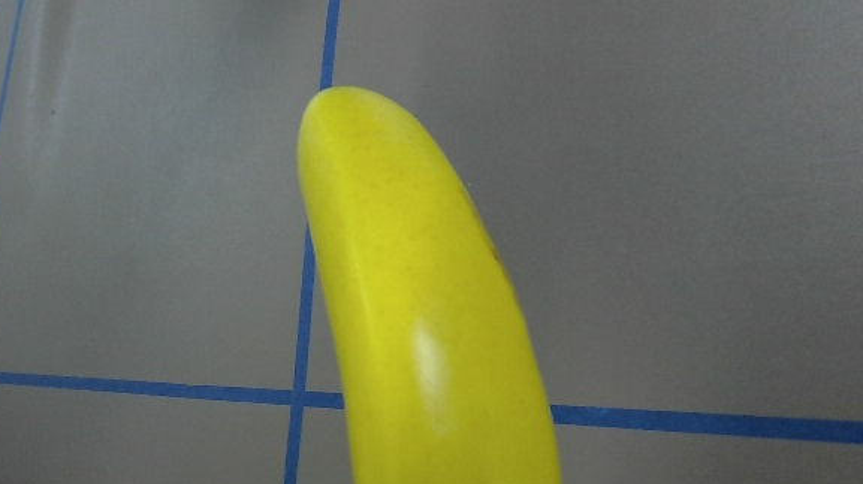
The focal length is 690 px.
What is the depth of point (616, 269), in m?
0.38
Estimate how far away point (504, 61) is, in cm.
44.0
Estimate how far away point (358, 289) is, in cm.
12.3
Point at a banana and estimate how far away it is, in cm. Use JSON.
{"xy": [455, 468], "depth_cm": 10.5}
